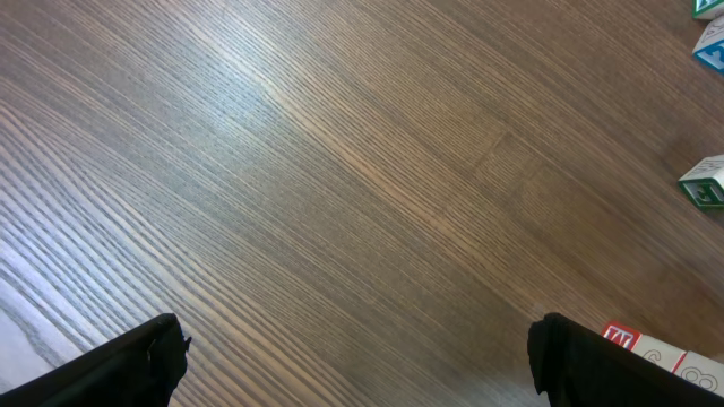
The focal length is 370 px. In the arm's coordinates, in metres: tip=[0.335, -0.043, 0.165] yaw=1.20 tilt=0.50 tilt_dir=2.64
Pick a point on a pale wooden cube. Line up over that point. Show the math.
Pale wooden cube: pixel (703, 181)
Going straight down, the gripper lands at: (345, 258)
Error right in the picture ≈ 0.265 m
Error up in the picture ≈ 0.061 m
Picture right, in the arm's axes = (cos(yaw), sin(yaw)) = (cos(1.20), sin(1.20)) = (0.362, 0.932)
Picture up, in the arm's axes = (-sin(yaw), cos(yaw)) = (-0.932, 0.362)
Move = error right · picture right + error up · picture up = 0.265 · (0.362, 0.932) + 0.061 · (-0.932, 0.362) = (0.039, 0.269) m
Goal = tip + move = (0.335, -0.043) + (0.039, 0.269) = (0.374, 0.226) m
Length of the move = √(0.039² + 0.269²) = 0.272 m
Lined up before moving (within 0.02 m)? 0.272 ≥ 0.02, so no
